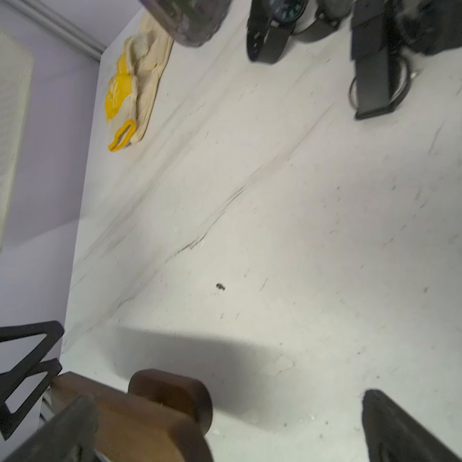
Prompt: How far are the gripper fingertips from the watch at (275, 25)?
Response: About 27.0 cm.

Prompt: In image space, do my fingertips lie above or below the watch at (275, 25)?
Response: Below.

